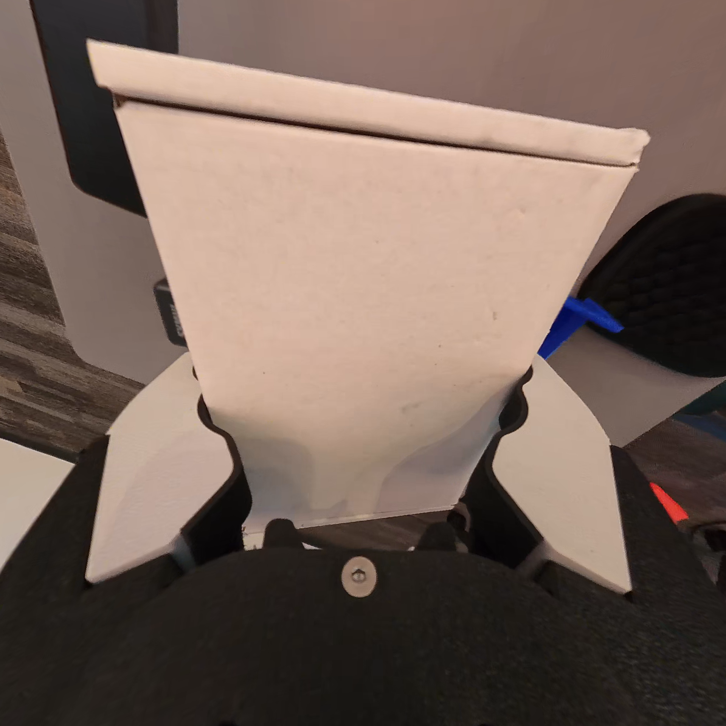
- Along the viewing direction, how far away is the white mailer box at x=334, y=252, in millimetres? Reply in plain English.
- Relative to the camera, the white mailer box at x=334, y=252 sits at a depth of 68 millimetres.
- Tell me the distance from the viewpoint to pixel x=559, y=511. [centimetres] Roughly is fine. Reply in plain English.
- Seen from the camera, pixel x=559, y=511 lies at a depth of 6 centimetres.
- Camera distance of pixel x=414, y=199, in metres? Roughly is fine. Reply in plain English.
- Pixel x=414, y=199 sits 0.06 metres from the camera.
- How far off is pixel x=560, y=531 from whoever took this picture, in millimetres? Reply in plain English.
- The range from the camera to pixel x=560, y=531 is 60 millimetres.
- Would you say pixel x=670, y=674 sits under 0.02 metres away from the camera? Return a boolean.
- False
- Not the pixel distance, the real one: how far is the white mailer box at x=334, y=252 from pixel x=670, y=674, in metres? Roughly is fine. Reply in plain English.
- The Euclidean distance from the white mailer box at x=334, y=252 to pixel x=670, y=674 measures 0.09 metres.
